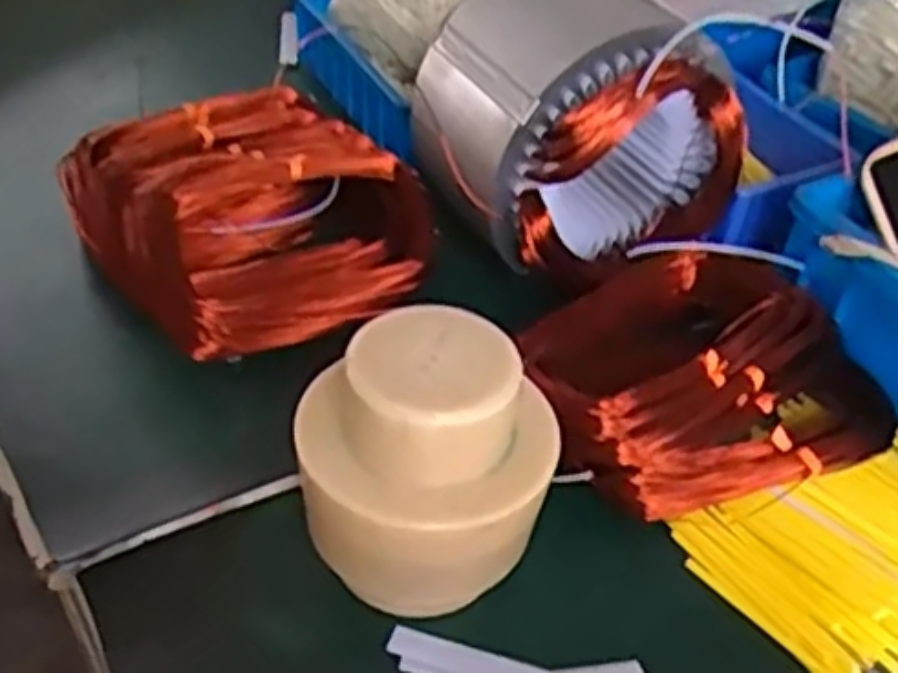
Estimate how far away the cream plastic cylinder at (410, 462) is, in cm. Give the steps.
Edge pixels: (425, 305), (425, 617)
Real span ≈ 13.7 cm
Span in the image = 617 - 305 = 312 px
Focal length ≈ 1060 px
Distance from the camera = focal length · real span / span in the image = 1060 · 13.7 / 312 = 46.5 cm
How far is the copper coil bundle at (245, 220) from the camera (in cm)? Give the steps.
Edge pixels: (98, 265), (415, 173)
Real span ≈ 20.1 cm
Span in the image = √((415 - 98)² + (265 - 173)²) = 330 px
Distance from the camera = focal length · real span / span in the image = 1060 · 20.1 / 330 = 64.6 cm
